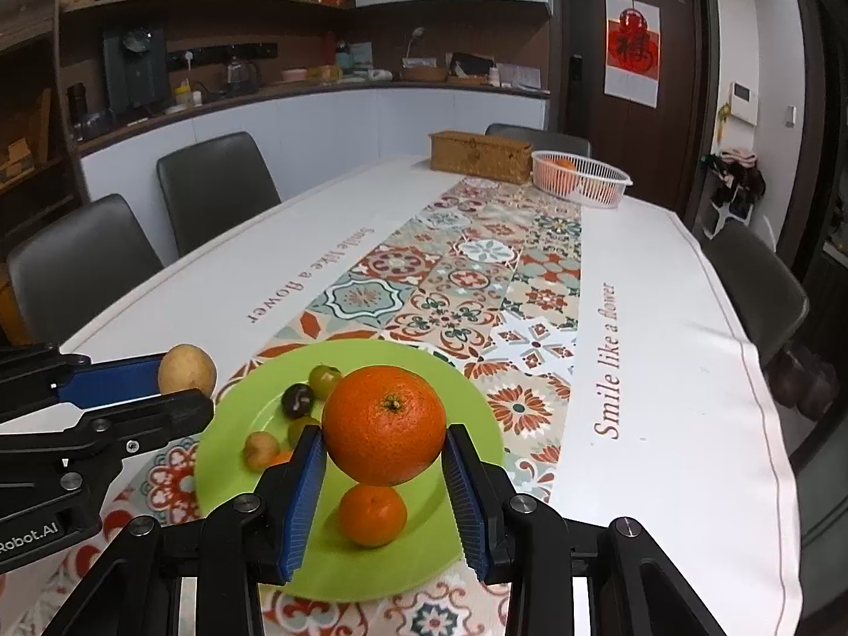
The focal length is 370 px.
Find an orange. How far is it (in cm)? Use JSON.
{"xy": [383, 418], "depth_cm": 10.8}
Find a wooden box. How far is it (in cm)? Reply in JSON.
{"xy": [492, 157], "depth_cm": 80.7}
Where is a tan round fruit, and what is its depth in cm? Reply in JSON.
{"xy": [185, 367], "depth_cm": 13.4}
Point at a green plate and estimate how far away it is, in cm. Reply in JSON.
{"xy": [337, 571], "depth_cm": 17.9}
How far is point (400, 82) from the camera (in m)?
1.628
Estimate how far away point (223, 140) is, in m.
0.966
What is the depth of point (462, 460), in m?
0.099
